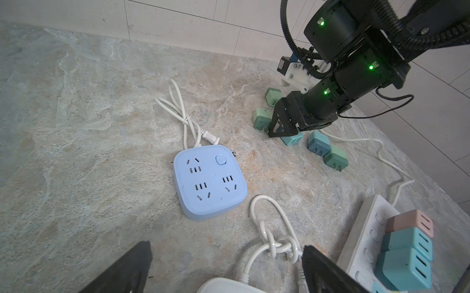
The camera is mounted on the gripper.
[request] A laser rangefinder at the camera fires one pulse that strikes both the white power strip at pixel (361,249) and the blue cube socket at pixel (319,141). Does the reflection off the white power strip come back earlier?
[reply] Yes.
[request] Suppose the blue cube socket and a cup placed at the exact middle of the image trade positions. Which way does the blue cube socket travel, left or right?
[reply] Left.
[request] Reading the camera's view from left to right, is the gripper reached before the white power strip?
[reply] Yes.
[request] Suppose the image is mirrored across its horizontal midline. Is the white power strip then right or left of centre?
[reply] Right.
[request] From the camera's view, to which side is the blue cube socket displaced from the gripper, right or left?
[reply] Right.
